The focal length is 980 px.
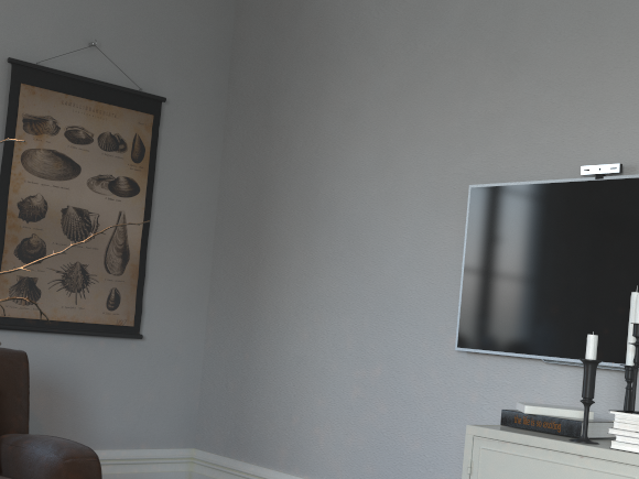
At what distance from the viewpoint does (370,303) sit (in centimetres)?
398

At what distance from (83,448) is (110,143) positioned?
5.57ft

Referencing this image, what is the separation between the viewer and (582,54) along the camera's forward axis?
341 centimetres

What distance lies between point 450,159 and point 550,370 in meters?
0.91

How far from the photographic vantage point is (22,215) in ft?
13.4

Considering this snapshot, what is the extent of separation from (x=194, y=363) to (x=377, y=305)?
120 cm

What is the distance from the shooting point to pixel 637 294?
2869 mm

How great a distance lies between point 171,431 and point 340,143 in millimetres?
1605

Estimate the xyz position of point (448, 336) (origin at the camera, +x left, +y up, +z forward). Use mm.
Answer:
(-480, -362, 3666)

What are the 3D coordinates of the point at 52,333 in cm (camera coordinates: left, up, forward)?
(116, -41, 416)

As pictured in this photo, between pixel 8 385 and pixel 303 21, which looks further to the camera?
pixel 303 21

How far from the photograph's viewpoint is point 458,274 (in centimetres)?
367

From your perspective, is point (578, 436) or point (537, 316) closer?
point (578, 436)

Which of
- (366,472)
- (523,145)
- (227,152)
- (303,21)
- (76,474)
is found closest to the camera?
(76,474)

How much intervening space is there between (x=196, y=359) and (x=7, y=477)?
1.63 m

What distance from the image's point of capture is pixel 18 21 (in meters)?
4.12

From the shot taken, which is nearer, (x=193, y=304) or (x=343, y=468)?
(x=343, y=468)

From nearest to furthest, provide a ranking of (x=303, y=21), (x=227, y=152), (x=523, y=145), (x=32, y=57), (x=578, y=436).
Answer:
(x=578, y=436) → (x=523, y=145) → (x=32, y=57) → (x=303, y=21) → (x=227, y=152)

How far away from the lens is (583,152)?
3.35 metres

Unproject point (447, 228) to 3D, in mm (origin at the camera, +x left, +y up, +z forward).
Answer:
(-482, 40, 3739)

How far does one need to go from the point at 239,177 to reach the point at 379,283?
109 cm

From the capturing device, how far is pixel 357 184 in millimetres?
4124

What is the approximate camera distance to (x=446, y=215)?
3749 millimetres
